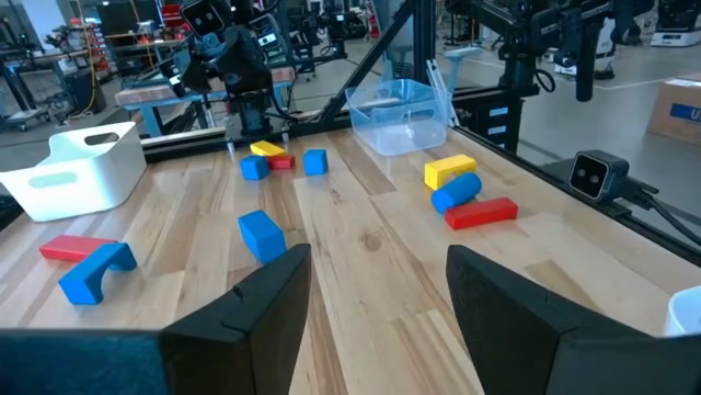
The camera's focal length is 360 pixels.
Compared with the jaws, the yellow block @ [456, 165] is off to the right.
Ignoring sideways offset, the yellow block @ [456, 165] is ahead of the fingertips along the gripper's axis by 14.0 inches.
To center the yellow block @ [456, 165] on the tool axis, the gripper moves 4.9 inches right and 2.3 inches down.
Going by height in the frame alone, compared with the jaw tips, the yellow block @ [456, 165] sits higher.
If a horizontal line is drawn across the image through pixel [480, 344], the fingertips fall above it.
